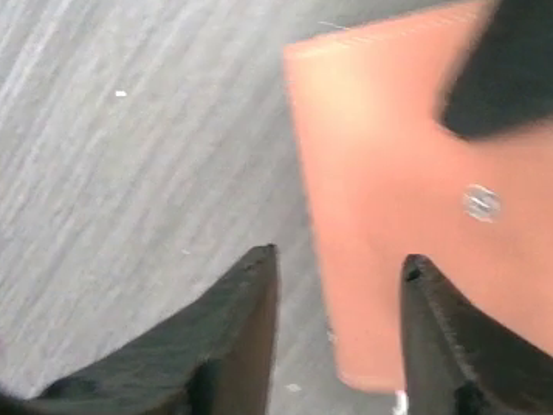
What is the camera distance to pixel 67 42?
0.209 metres

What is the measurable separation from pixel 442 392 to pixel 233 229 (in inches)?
5.56

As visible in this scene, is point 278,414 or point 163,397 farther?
point 278,414

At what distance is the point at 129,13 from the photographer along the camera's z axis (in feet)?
0.666

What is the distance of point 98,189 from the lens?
22.0 cm

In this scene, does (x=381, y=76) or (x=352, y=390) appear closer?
(x=381, y=76)

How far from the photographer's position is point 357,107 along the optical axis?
17.6 cm

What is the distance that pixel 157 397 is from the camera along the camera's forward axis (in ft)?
0.244

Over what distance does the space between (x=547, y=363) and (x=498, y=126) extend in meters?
0.088

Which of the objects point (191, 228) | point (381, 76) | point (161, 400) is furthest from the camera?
point (191, 228)

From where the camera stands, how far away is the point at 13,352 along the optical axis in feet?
0.796

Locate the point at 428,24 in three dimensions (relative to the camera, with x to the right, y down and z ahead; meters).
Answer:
(0.038, -0.046, 0.162)

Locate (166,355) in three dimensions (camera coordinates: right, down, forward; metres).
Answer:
(-0.014, 0.019, 0.091)

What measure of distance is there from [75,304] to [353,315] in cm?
9.6

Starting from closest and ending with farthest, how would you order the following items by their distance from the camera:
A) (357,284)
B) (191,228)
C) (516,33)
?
(516,33), (357,284), (191,228)

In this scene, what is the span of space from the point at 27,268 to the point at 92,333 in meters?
0.030

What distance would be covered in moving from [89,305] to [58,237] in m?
0.025

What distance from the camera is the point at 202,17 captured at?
200 mm

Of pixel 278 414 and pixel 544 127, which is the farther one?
pixel 278 414

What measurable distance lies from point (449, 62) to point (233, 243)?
0.092 metres

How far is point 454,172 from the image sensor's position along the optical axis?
0.173 metres

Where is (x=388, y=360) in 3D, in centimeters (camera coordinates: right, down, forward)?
(3.4, 4.6, 20.0)

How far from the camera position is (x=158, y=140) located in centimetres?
21.3
